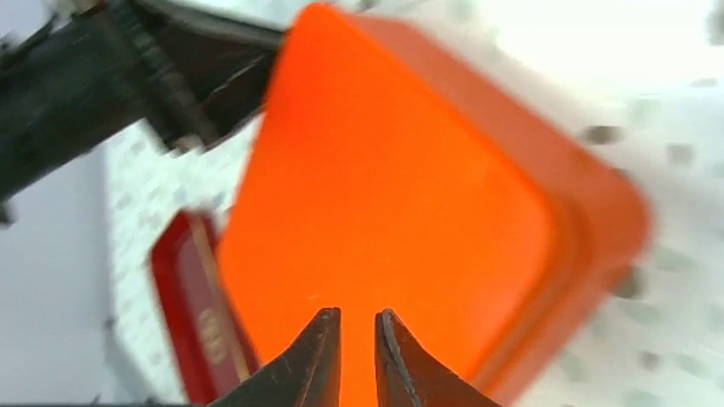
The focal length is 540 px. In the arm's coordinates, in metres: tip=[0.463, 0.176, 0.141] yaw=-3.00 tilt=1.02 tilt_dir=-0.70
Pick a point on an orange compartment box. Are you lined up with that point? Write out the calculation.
Orange compartment box: pixel (406, 190)
Where the gripper would land, going straight down: (472, 286)
Offset right in the image ~ -0.035 m
Offset up in the image ~ 0.031 m
Image right, in the arm's axes = (cos(yaw), sin(yaw)) = (cos(-3.00), sin(-3.00)) = (-0.990, -0.141)
Image up, in the arm's axes = (-sin(yaw), cos(yaw)) = (0.141, -0.990)
Move = offset right * image right + offset up * image up = -0.035 * (-0.990, -0.141) + 0.031 * (0.141, -0.990) = (0.039, -0.026) m
Goal = tip + move = (0.463, 0.176) + (0.039, -0.026) = (0.502, 0.150) m
Length of the move = sqrt(0.039**2 + (-0.026)**2) = 0.047 m
Lined up (within 0.02 m)? 0.047 >= 0.02, so no
